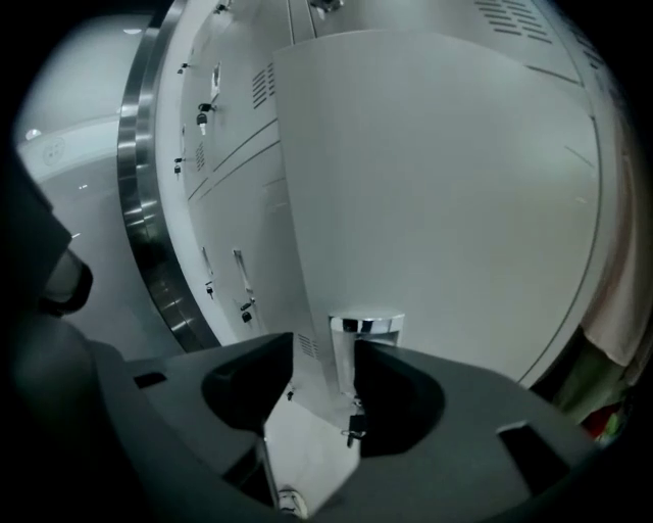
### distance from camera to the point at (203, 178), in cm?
Approx. 29.6 centimetres.

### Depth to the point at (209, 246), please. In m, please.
Approx. 0.405 metres.

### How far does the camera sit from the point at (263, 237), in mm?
Approx. 232 millimetres.

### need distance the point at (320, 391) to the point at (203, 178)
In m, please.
Approx. 0.654 metres.

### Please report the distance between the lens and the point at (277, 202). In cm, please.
Approx. 19.1 centimetres.

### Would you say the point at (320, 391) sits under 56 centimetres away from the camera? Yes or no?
Yes.

